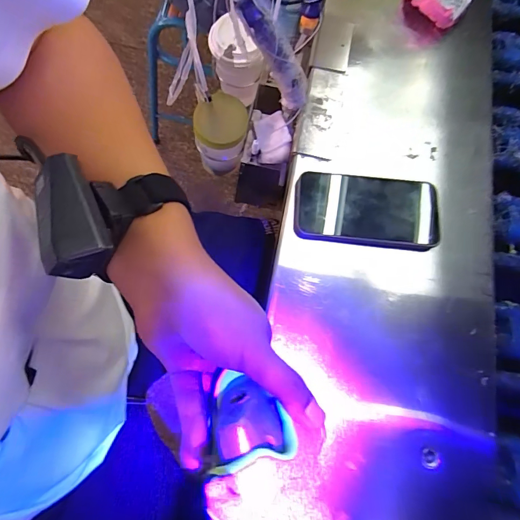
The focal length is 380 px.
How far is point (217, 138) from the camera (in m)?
0.530
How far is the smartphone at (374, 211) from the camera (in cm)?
44.3
